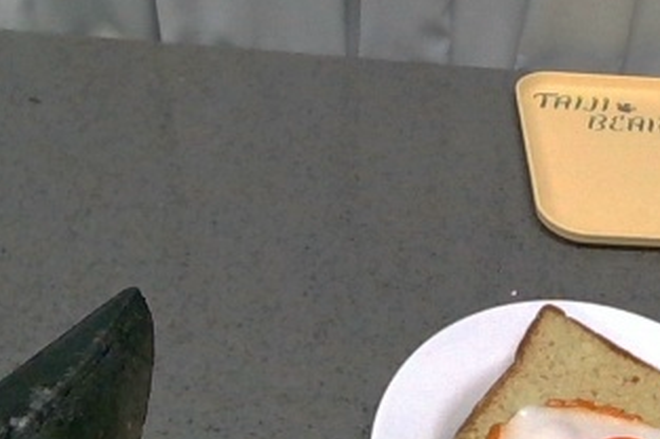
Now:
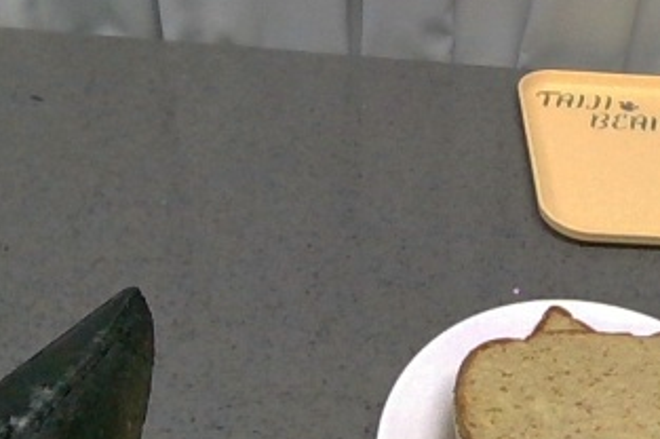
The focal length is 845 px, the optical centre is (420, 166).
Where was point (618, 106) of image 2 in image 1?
[616, 108]
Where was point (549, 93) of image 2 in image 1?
[546, 95]
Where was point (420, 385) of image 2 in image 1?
[415, 385]
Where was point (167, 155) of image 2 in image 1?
[164, 157]
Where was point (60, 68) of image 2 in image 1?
[57, 70]
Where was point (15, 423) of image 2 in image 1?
on the gripper
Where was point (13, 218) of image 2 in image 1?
[10, 220]
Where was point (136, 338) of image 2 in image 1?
on the gripper
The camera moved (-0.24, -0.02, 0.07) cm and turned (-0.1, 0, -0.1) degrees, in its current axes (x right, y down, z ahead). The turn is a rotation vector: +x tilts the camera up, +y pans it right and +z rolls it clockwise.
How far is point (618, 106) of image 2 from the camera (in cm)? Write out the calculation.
Match in image 1: (616, 108)
Lens distortion: small
Corrected for the turn = (616, 108) rotated by (0.1, 0, 0.1) degrees = (616, 107)
Parallax in x = 616 − 618 = -2 px, too small to triangulate
Estimated depth ≈ 71.8 cm
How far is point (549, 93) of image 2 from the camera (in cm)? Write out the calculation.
Match in image 1: (546, 95)
Lens distortion: small
Corrected for the turn = (546, 95) rotated by (0.1, 0, 0.1) degrees = (546, 94)
Parallax in x = 546 − 549 = -3 px, too small to triangulate
Estimated depth ≈ 73.0 cm
